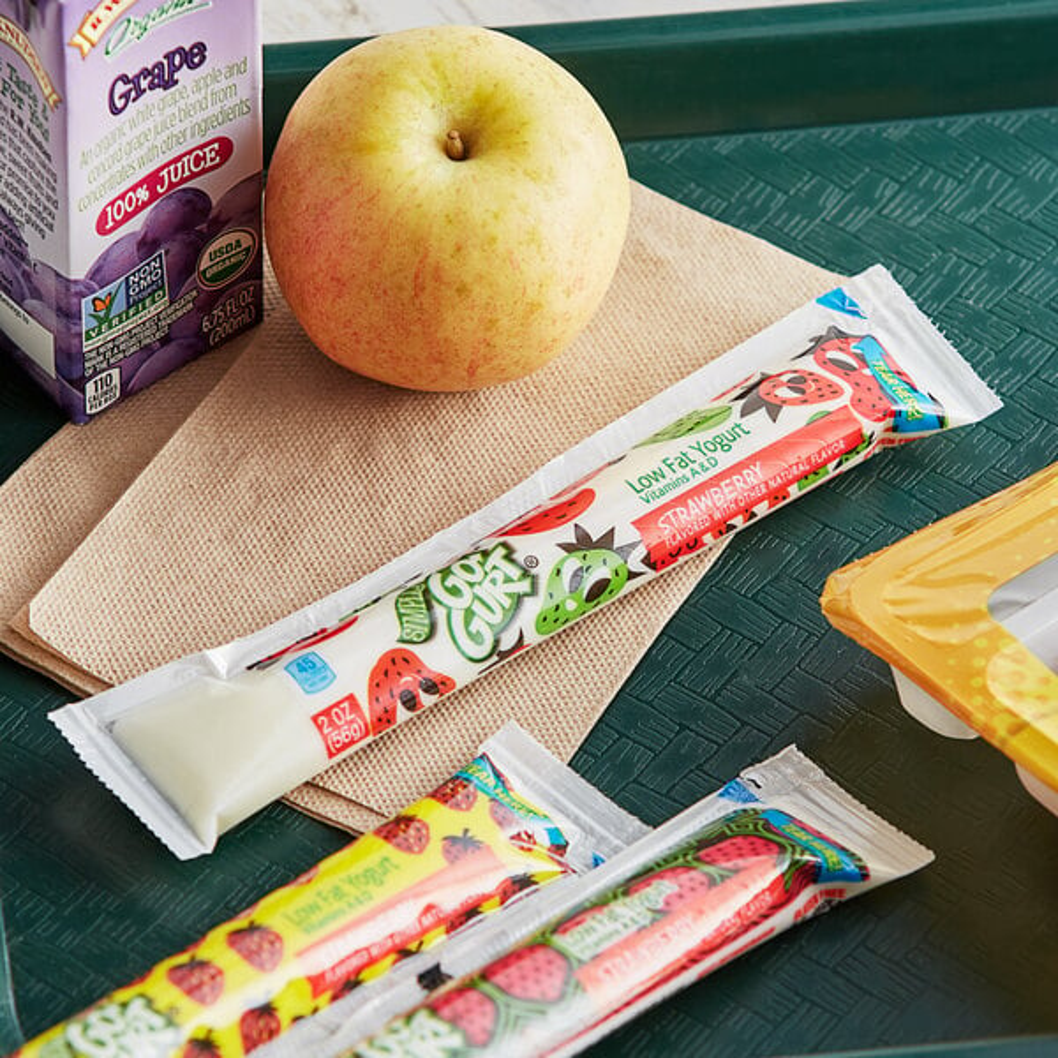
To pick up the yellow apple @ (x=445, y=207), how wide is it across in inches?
3.0

